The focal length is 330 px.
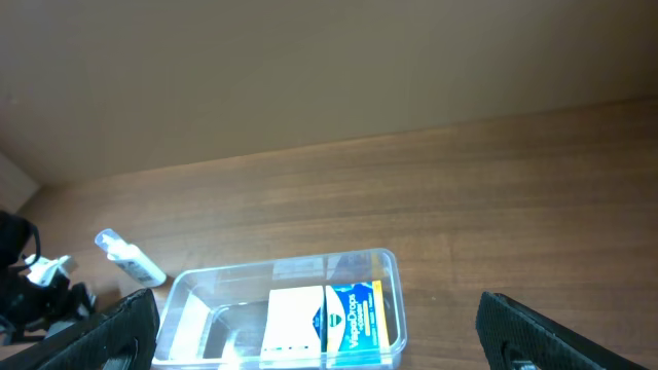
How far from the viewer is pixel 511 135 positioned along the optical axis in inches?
26.22

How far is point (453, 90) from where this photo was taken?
0.673 m

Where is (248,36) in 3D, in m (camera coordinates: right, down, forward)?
(-0.146, -0.276, 0.623)

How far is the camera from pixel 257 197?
2.338 ft

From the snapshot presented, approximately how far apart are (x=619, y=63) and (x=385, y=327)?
649 mm

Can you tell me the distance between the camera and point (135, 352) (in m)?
0.083

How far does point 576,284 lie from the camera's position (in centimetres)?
44.2

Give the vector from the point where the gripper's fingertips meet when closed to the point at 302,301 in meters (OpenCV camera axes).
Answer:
(-0.032, 0.131, 0.372)

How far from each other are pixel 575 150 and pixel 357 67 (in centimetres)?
43.1

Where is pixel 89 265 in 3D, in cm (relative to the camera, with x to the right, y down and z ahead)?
(-48.9, 17.0, 68.4)

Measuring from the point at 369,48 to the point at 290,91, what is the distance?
18.4 centimetres

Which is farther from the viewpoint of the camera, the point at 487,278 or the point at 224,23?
the point at 224,23

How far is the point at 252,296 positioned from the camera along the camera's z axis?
1.676ft

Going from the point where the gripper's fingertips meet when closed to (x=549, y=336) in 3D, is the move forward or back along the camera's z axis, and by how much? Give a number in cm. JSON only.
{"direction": "back", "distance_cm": 2.7}

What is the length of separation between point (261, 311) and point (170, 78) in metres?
0.510

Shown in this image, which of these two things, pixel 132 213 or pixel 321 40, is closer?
pixel 321 40

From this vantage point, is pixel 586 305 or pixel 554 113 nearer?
pixel 586 305

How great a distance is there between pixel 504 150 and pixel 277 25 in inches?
19.28

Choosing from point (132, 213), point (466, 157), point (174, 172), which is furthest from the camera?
point (174, 172)

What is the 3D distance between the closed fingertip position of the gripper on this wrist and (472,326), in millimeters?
421

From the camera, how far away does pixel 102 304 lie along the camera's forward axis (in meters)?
0.604

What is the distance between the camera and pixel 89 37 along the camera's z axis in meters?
0.643

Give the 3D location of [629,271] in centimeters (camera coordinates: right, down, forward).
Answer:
(40.3, 11.7, 43.8)

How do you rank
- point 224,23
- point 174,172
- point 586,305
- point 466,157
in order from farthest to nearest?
1. point 174,172
2. point 466,157
3. point 224,23
4. point 586,305

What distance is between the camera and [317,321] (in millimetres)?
444

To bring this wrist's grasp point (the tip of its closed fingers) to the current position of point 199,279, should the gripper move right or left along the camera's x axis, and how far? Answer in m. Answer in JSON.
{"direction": "left", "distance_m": 0.190}

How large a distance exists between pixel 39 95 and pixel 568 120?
1135 millimetres
